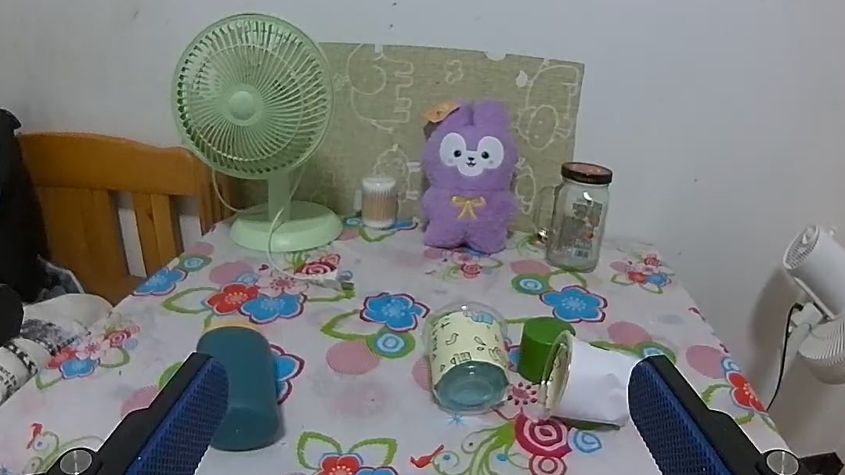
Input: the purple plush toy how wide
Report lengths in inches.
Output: 5.1
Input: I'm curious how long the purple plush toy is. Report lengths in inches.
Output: 8.6
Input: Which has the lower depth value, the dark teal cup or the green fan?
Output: dark teal cup
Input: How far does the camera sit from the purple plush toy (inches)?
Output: 27.1
